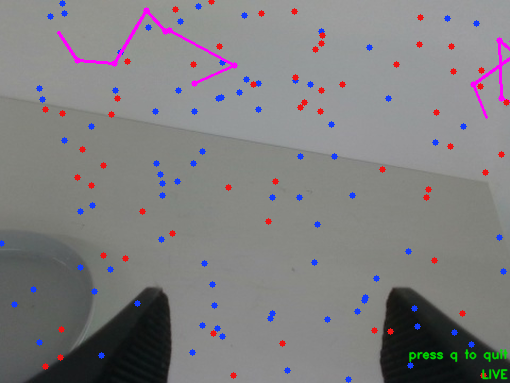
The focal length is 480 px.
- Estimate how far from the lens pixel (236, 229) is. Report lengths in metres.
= 0.529
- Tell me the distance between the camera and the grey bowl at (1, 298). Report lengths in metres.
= 0.434
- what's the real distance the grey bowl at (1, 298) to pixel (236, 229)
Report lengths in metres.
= 0.234
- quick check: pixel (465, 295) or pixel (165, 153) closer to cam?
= pixel (465, 295)
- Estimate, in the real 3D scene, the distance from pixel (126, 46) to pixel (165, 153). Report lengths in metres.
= 0.145
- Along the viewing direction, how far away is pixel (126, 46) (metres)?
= 0.620
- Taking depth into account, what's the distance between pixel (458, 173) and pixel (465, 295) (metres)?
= 0.212
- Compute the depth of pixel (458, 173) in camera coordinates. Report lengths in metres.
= 0.644
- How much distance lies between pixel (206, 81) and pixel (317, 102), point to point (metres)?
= 0.146
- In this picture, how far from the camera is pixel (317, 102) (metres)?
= 0.616
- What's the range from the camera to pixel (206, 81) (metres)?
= 0.627
